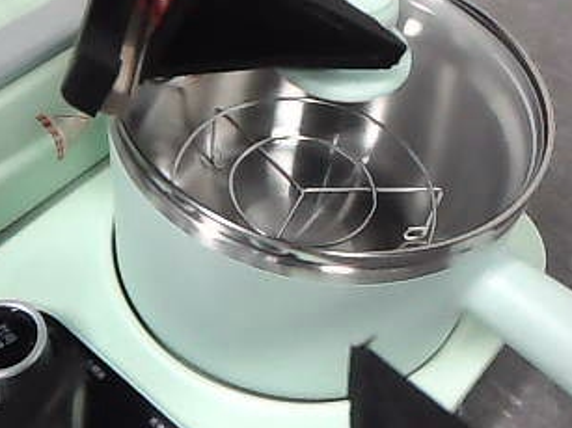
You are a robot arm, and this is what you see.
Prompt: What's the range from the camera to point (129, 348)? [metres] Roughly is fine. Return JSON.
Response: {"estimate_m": 0.33}

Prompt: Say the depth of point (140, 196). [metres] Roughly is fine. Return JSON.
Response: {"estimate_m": 0.28}

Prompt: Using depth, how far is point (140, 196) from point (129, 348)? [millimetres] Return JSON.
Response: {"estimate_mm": 79}

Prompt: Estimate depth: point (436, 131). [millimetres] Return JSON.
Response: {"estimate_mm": 347}

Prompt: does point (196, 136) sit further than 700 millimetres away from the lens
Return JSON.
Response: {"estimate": false}

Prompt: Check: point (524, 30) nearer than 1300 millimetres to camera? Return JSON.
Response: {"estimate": true}

